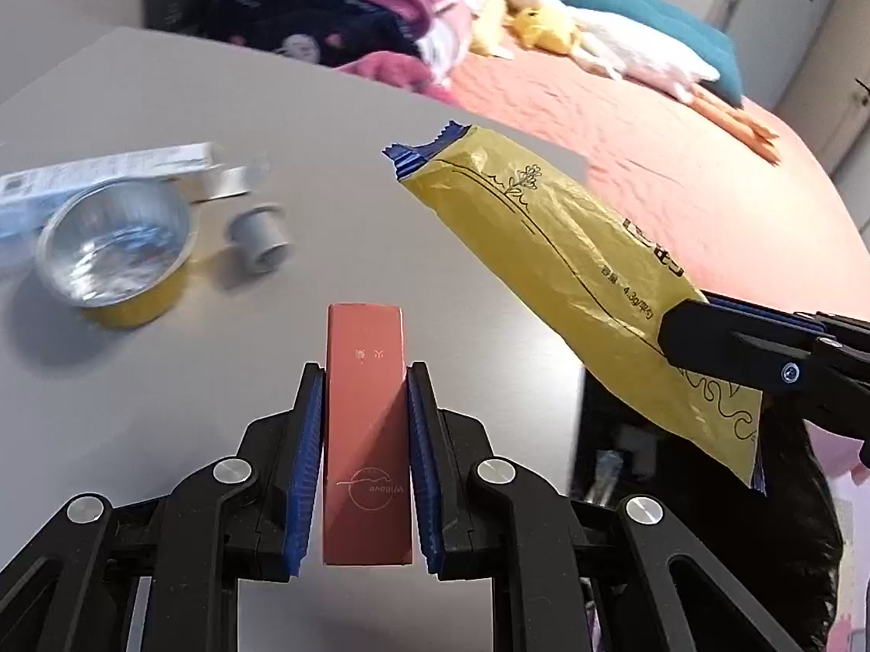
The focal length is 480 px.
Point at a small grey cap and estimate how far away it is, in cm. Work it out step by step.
Position in the image: (256, 238)
Edge pixels: (249, 210), (273, 271)
Size in the image = √((273 - 249)² + (271 - 210)²) = 66 px
Real size ≈ 3.4 cm
Distance = focal length × real size / size in the image = 480 × 3.4 / 66 = 24.7 cm
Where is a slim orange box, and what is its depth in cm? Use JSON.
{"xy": [366, 432], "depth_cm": 10.5}
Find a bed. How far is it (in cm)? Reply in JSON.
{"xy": [637, 152], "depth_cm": 98.0}
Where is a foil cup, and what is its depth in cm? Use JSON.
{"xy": [117, 253], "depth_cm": 23.8}
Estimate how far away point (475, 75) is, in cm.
104.3
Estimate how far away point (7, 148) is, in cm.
28.1
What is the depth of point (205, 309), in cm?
22.8
